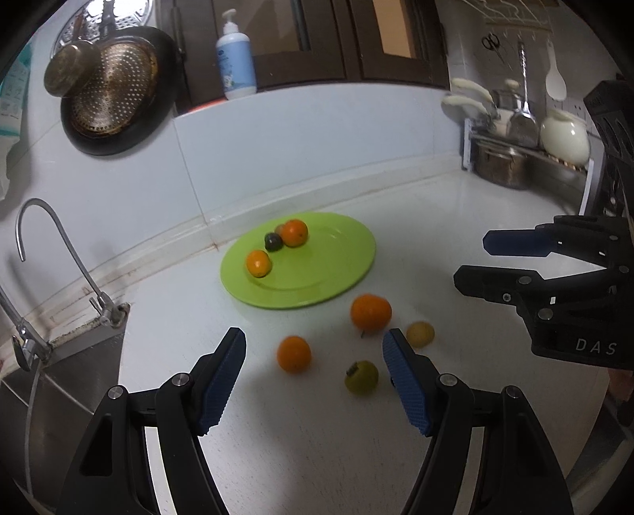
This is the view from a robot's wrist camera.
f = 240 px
> What depth does the camera see the small dark round fruit at (272, 241) at? No need to be exact. Spell it out.
thirty-five centimetres
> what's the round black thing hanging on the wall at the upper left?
it's a frying pan.
> Tell me: the spot at (353, 368) or the point at (363, 158), which is nearer the camera?
the spot at (353, 368)
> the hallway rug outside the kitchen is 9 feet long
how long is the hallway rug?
the hallway rug is 9 feet long.
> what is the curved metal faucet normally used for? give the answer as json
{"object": "faucet", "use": "dispensing water"}
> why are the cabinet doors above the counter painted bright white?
they aren't white, the cabinet doors are dark brown.
